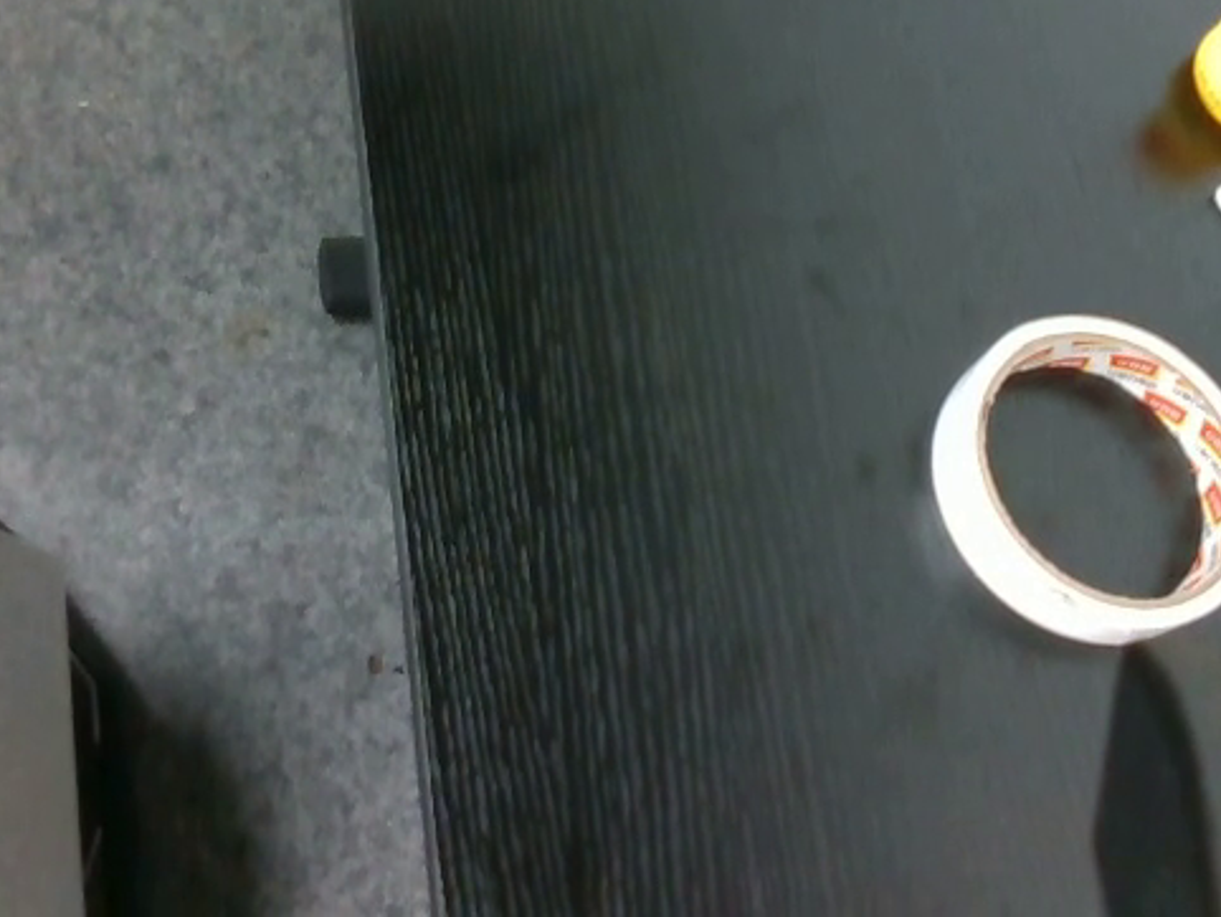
Not the length, the width: how wide is the tape roll? Tell me briefly. Answer: Just about 9.1 centimeters.
How far away does the tape roll sit from the point where this was shot? Tell me briefly. Answer: About 44.9 centimeters from the camera.
